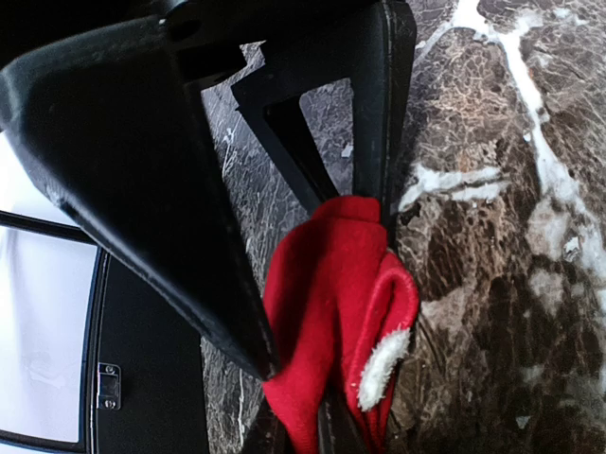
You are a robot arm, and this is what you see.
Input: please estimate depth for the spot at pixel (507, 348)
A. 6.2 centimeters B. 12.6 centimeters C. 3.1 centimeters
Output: A
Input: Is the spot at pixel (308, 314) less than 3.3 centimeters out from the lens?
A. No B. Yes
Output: A
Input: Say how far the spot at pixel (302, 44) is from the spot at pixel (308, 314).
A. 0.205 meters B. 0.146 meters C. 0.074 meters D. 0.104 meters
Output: C
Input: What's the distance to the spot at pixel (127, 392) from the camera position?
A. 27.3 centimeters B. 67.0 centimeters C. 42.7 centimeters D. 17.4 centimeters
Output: D
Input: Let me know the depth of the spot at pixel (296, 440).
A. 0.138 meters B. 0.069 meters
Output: B
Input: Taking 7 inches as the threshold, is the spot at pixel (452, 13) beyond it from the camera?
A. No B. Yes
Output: A
